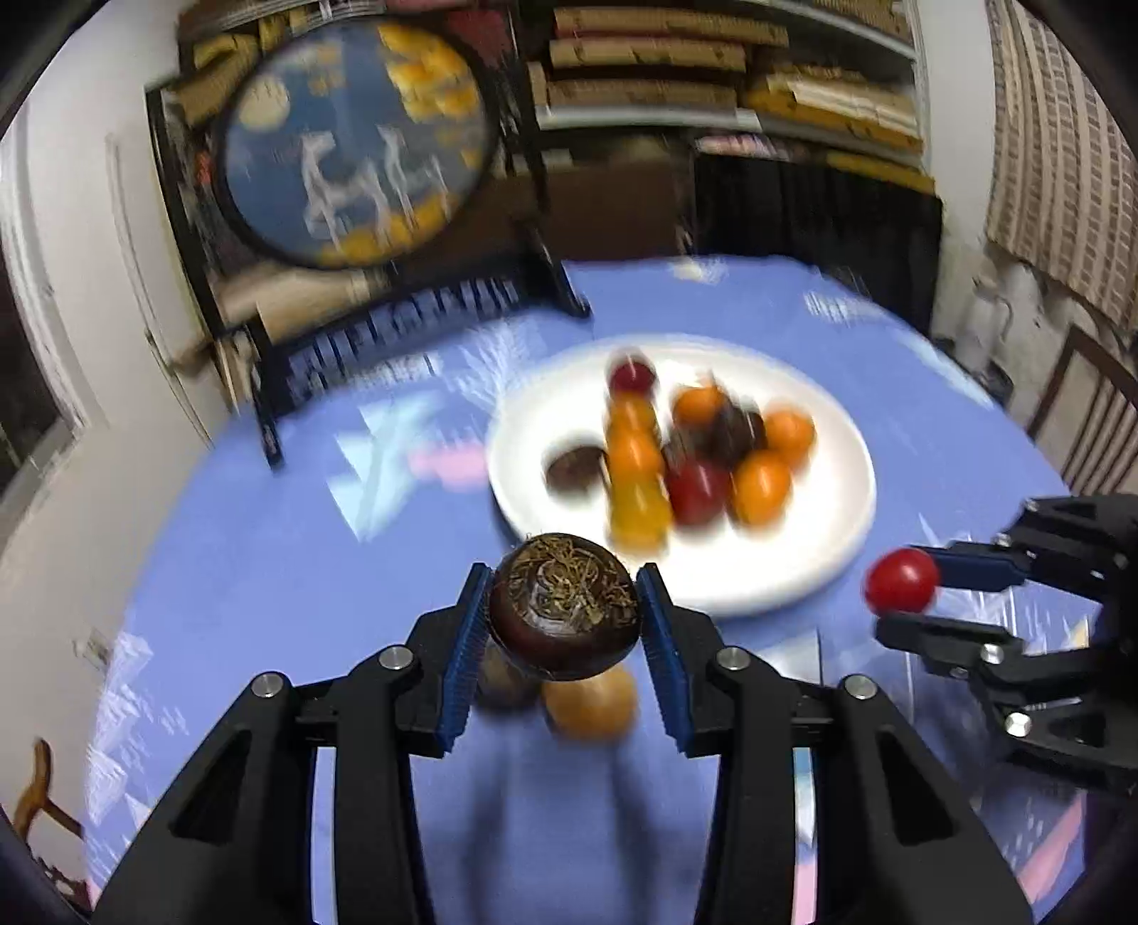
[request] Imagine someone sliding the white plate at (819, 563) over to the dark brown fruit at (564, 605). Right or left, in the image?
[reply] left
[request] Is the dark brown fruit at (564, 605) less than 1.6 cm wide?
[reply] No
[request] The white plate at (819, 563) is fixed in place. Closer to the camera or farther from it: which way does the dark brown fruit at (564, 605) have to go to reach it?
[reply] farther
